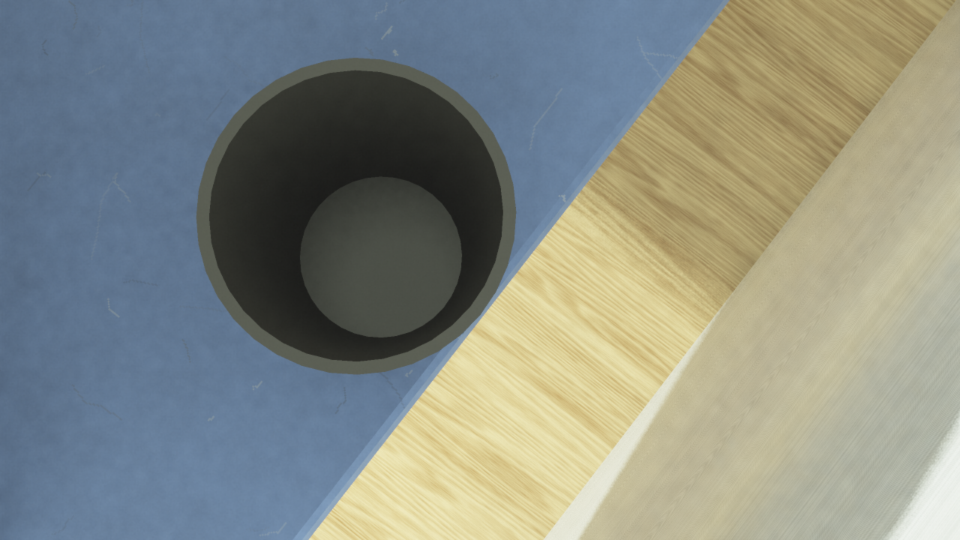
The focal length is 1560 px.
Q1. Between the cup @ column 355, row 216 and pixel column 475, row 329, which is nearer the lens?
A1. the cup @ column 355, row 216

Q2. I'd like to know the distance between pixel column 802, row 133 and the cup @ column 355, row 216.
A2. 67.3 centimetres

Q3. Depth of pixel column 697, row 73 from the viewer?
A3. 106.6 centimetres

